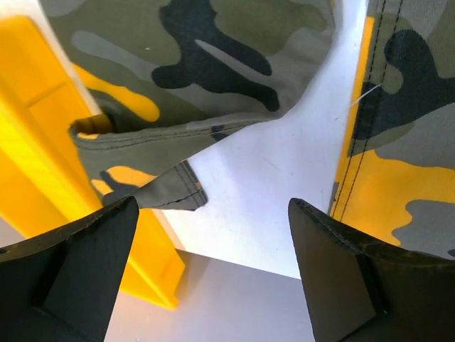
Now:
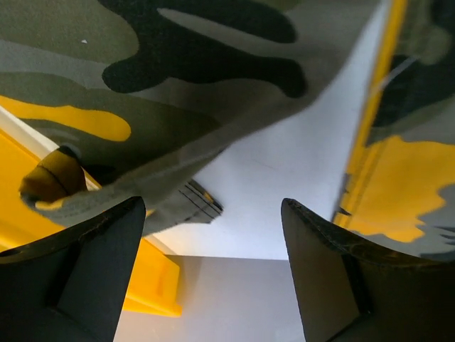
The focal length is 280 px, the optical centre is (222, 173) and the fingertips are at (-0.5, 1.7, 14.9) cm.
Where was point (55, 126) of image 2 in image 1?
[110, 99]
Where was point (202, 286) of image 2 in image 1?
[203, 285]
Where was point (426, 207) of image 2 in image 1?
[398, 222]
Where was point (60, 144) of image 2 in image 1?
[107, 113]
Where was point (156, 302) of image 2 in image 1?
[158, 284]
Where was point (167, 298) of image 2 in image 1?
[168, 285]
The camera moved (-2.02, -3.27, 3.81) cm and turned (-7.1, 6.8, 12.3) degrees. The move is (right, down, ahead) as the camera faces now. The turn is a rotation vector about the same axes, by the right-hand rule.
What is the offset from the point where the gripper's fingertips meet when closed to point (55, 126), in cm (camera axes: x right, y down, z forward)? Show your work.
Match in image 1: (110, 99)
Lens distortion: small
With the camera's turn undone = (110, 99) rotated by (7.1, -6.8, -12.3) degrees = (45, 87)
Disparity in y = 87 − 126 = -39 px
Pixels from centre = 87 − 173 = -86 px
Depth = (focal length × move down − pixels from centre × move ahead) / disparity = (280 × (-3.27) − (-86) × 3.81) / (-39) = (-915.6 − (-327.66)) / (-39) = -587.94 / (-39) = 15.1 cm
Right of the camera = (x − centre x) × depth / focal length = (55 − 222) × 15.1 / 280 = -9.0 cm
Down from the camera = (y − centre y) × depth / focal length = (126 − 173) × 15.1 / 280 = -2.5 cm
From the fingertips = (right, down, depth) − fingertips = (-9.0, -2.5, 15.1) − (-0.5, 1.7, 14.9) = (-8.5, -4.2, 0.2) cm
Would the fingertips close on that exact spot? no
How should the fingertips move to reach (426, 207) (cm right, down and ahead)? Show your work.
Match in image 1: (398, 222)
Lens distortion: small
With the camera's turn undone = (398, 222) rotated by (7.1, -6.8, -12.3) degrees = (356, 153)
Disparity in x = 356 − 426 = -70 px
Pixels from centre = 356 − 222 = 134 px
Depth = (focal length × move right − pixels from centre × move ahead) / disparity = (280 × (-2.02) − 134 × 3.81) / (-70) = (-565.6 − 510.54) / (-70) = -1076.14 / (-70) = 15.4 cm
Right of the camera ≈ 11.4 cm
Down from the camera ≈ 1.9 cm
From the fingertips = (right, down, depth) − fingertips = (11.4, 1.9, 15.4) − (-0.5, 1.7, 14.9) = (11.9, 0.2, 0.5) cm
Would the fingertips close on that exact spot? no
